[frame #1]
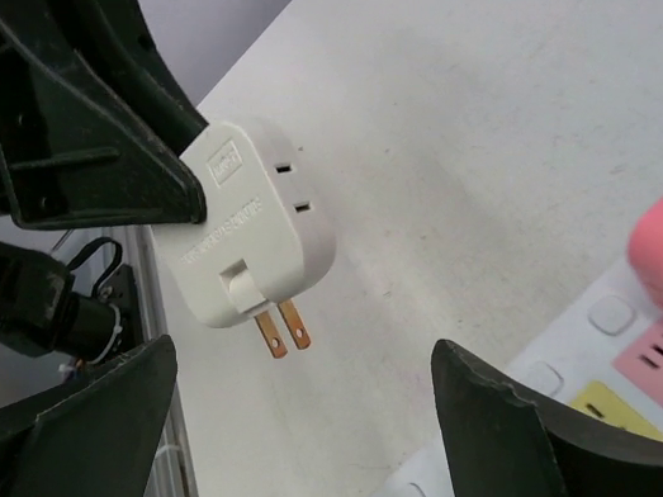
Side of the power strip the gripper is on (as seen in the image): left
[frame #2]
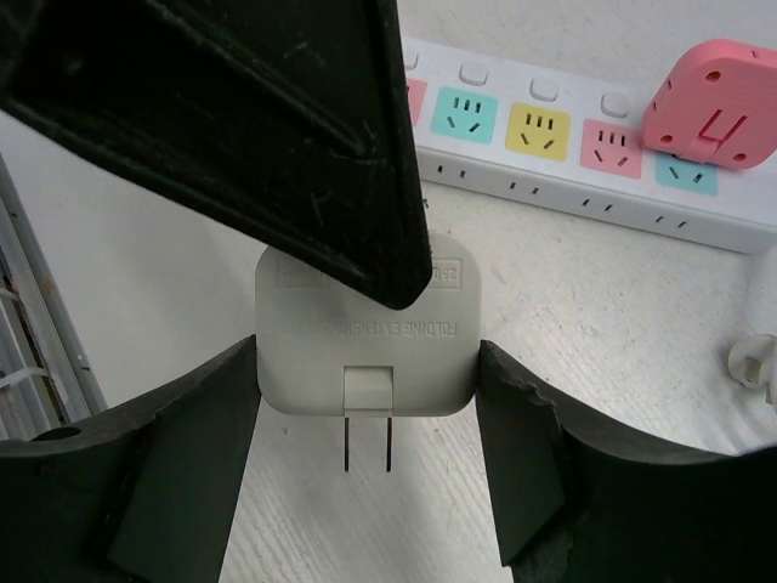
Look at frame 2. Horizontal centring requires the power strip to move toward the left.
